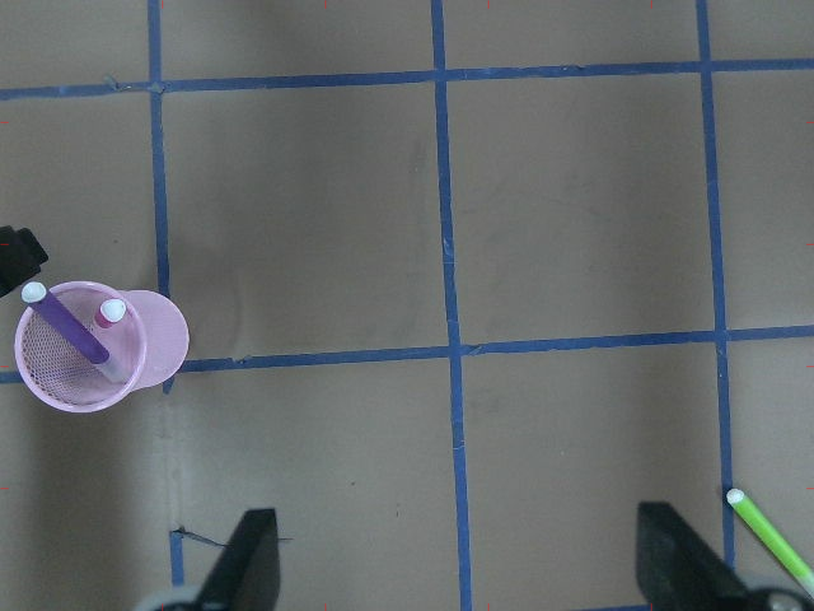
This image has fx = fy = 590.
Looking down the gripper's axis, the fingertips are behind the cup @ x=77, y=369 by 27.9 cm.
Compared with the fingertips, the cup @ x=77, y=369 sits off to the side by 26.1 cm left.
